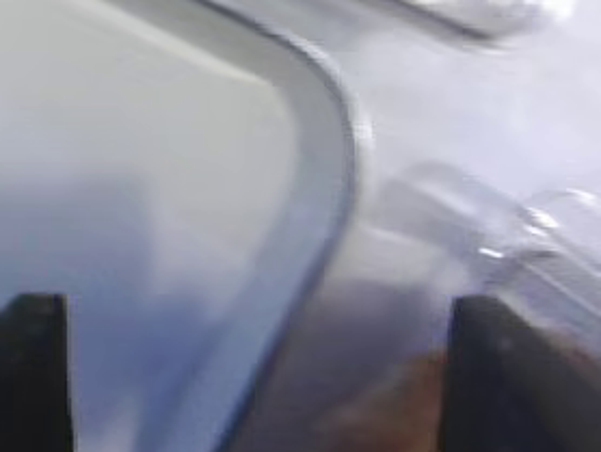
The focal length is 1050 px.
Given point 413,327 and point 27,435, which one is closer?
point 27,435

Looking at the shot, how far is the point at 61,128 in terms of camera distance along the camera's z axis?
0.229 metres

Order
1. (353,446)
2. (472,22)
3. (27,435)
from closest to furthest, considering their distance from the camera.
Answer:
(27,435) < (353,446) < (472,22)

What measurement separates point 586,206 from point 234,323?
0.080m

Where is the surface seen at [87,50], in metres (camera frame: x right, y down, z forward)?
(-0.046, -0.038, 0.226)

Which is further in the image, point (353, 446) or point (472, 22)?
point (472, 22)

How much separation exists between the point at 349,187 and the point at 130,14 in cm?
6.0

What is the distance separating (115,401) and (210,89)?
0.073 meters

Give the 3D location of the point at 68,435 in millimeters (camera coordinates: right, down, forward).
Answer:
(-26, 23, 120)

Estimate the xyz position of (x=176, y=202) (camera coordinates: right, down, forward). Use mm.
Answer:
(-28, -5, 232)

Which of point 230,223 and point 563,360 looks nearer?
point 563,360

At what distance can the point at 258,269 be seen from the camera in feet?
0.767

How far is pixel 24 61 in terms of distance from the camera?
226 mm

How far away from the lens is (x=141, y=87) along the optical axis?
0.747 ft

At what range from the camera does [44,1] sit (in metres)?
0.224

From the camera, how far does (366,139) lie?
22.7cm

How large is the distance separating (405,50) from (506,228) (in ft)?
0.143

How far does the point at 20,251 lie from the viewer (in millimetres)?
233

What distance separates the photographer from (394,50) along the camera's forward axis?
22.5cm

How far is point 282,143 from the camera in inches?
9.04

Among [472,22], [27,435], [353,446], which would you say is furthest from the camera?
[472,22]

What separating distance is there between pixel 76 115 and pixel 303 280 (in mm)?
61

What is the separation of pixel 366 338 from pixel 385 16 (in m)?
0.070
